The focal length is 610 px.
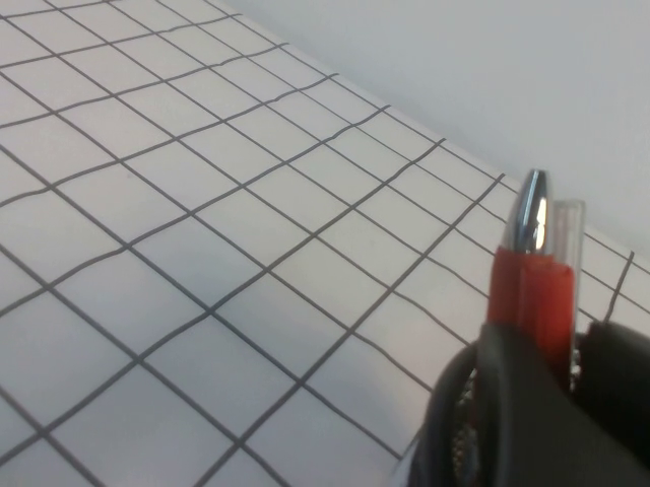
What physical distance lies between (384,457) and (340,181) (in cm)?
16.4

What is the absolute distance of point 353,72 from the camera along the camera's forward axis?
17.09 inches

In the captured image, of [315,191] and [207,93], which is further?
[207,93]

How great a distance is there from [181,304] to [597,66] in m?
0.273

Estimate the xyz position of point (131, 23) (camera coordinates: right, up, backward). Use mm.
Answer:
(-118, 145, -394)

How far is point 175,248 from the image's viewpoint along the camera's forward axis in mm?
266

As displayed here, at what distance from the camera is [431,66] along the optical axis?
15.87 inches

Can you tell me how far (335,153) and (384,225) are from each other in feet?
0.201

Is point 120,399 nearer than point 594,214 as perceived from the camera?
Yes

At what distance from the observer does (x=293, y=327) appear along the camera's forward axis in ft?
0.840

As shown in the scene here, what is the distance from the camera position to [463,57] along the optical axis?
390 millimetres

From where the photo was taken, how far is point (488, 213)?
365 millimetres

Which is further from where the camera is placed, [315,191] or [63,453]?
[315,191]

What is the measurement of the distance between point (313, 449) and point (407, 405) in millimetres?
47

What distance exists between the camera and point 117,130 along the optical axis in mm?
310

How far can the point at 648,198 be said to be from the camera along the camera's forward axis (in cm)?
38.2

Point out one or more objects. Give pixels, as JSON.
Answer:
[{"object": "red pen", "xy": [533, 277]}]

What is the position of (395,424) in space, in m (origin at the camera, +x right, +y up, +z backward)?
(0.030, -0.067, -0.238)
